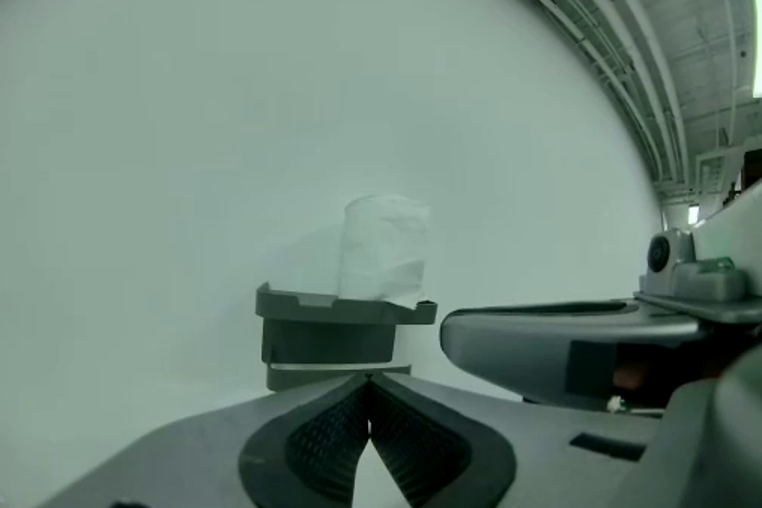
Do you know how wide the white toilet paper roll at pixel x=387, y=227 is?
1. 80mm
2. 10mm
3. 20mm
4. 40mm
1. 80mm
